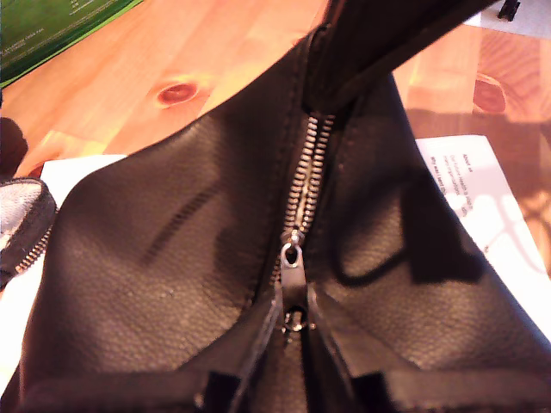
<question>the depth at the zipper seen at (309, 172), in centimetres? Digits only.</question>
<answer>12.7</answer>
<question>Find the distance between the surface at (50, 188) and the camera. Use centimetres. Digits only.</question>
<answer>25.8</answer>
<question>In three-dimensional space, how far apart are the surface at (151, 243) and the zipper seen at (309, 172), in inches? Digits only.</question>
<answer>2.3</answer>
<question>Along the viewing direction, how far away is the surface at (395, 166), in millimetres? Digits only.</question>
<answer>136</answer>
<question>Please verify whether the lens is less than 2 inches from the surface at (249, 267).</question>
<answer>nope</answer>
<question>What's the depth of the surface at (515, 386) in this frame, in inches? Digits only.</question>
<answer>2.1</answer>
